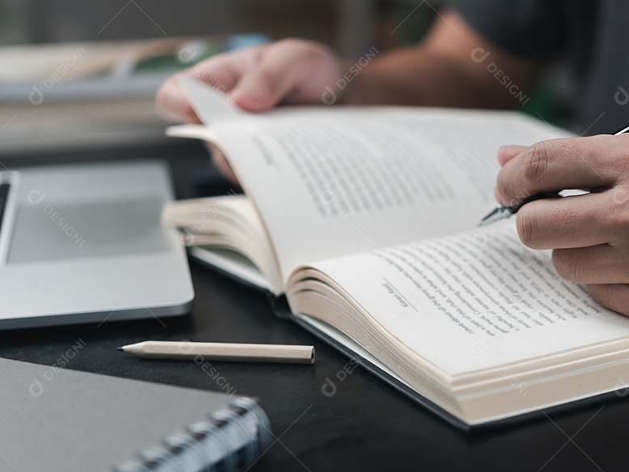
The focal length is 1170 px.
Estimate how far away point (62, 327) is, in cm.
50.3
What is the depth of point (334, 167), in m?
0.575
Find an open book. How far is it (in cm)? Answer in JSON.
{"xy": [424, 256], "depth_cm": 50.5}
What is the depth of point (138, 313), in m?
0.503
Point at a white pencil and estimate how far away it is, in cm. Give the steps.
Position in the image: (223, 352)
Edge pixels: (117, 348), (314, 355)
Size in pixels = sqrt((314 - 117)^2 + (355 - 348)^2) = 197 px
Actual size ≈ 7.9 cm
Distance from the camera = focal length * actual size / size in pixels = 1170 * 7.9 / 197 = 46.9 cm
